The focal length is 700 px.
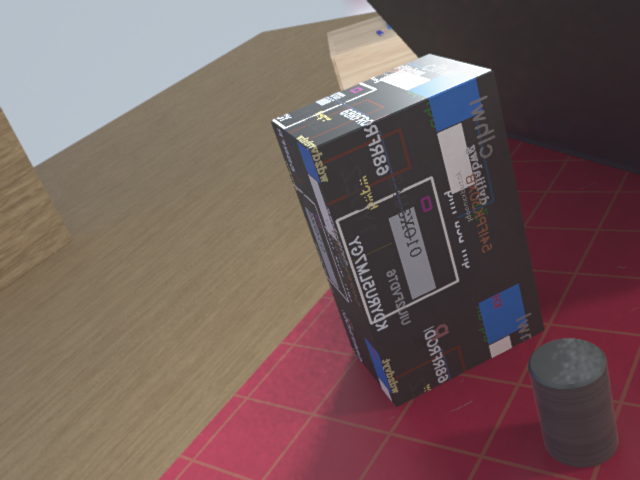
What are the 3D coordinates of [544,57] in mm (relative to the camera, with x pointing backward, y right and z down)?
(-480, 153, -125)

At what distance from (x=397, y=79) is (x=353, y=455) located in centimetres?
20.6

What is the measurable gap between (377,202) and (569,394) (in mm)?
126

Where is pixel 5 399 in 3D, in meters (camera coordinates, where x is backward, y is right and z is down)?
(-2.196, -0.982, 0.498)

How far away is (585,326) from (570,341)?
0.09m

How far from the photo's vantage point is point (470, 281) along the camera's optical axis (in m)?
0.39

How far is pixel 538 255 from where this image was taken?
492mm

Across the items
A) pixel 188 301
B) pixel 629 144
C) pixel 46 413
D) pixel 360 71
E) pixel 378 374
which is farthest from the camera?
pixel 188 301

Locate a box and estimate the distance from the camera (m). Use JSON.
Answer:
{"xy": [416, 220], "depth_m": 0.363}

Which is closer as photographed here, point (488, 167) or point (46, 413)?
point (488, 167)

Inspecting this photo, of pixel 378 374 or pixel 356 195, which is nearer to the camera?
pixel 356 195

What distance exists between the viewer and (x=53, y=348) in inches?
93.93

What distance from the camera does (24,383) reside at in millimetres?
2244

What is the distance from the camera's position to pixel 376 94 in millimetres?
370

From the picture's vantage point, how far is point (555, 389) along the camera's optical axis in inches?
12.23

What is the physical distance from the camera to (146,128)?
4.56 m

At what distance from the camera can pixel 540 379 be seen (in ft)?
1.04
